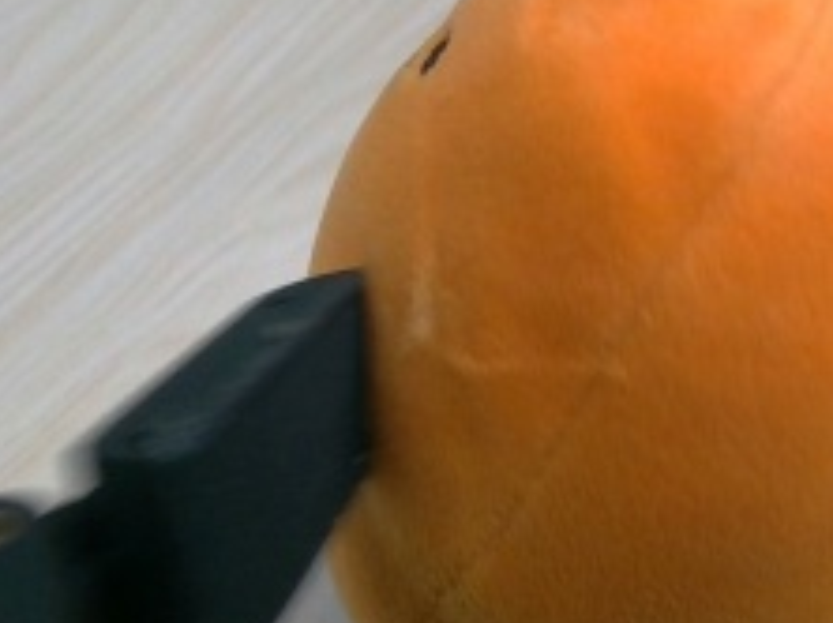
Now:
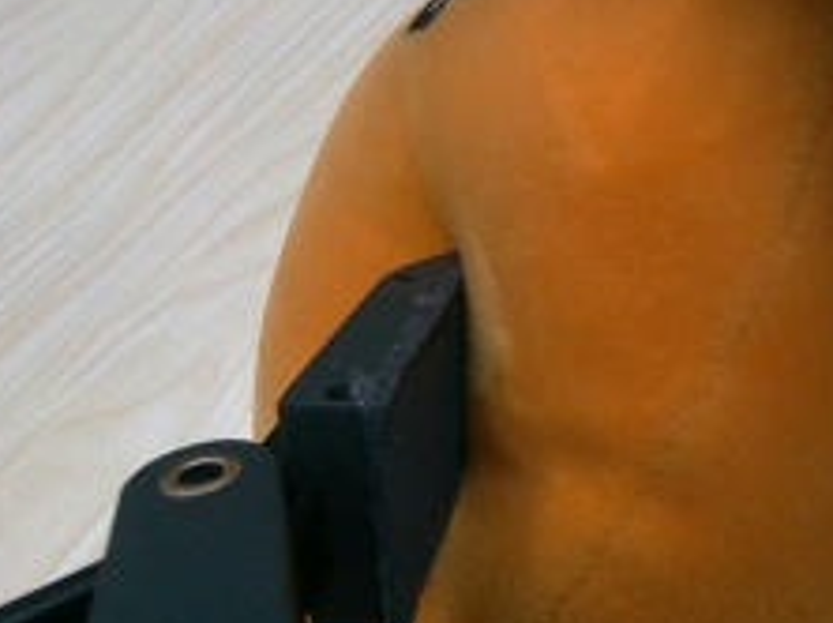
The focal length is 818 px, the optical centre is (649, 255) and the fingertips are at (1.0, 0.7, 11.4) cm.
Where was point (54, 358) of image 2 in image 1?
[139, 279]
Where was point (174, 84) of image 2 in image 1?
[231, 16]
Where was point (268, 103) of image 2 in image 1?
[327, 44]
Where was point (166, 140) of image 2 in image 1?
[229, 73]
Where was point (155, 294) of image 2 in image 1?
[232, 225]
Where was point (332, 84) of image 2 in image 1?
[389, 30]
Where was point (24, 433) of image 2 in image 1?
[119, 349]
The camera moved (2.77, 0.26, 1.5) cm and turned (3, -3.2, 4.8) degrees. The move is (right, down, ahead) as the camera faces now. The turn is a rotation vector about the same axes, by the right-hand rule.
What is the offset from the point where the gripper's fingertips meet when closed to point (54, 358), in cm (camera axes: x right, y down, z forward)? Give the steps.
Match in image 1: (139, 279)
Lens distortion: small
Without the rotation = (139, 279) rotated by (-3, 3.2, -4.8) degrees = (204, 360)
Shift in x = 204 − 54 = 150 px
Pixels from centre = 204 − 649 = -445 px
Depth = (focal length × move right − pixels from centre × move ahead) / shift = (818 × 2.77 − (-445) × 1.5) / 150 = (2265.86 − (-667.5)) / 150 = 2933.36 / 150 = 19.6 cm
Right of the camera = (x − centre x) × depth / focal length = (54 − 649) × 19.6 / 818 = -14.3 cm
Down from the camera = (y − centre y) × depth / focal length = (358 − 255) × 19.6 / 818 = 2.5 cm
Offset = (right, down, depth) − fingertips = (-14.3, 2.5, 19.6) − (1.0, 0.7, 11.4) = (-15.3, 1.8, 8.2) cm
Between the fingers? no
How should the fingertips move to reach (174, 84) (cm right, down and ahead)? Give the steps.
Match in image 1: (231, 16)
Lens distortion: small
Without the rotation = (231, 16) rotated by (-3, 3.2, -4.8) degrees = (276, 100)
Shift in x = 276 − 174 = 102 px
Pixels from centre = 276 − 649 = -373 px
Depth = (focal length × move right − pixels from centre × move ahead) / shift = (818 × 2.77 − (-373) × 1.5) / 102 = (2265.86 − (-559.5)) / 102 = 2825.36 / 102 = 27.7 cm
Right of the camera ≈ -16.3 cm
Down from the camera ≈ -5.9 cm
Offset = (right, down, depth) − fingertips = (-16.3, -5.9, 27.7) − (1.0, 0.7, 11.4) = (-17.3, -6.6, 16.3) cm
Between the fingers? no
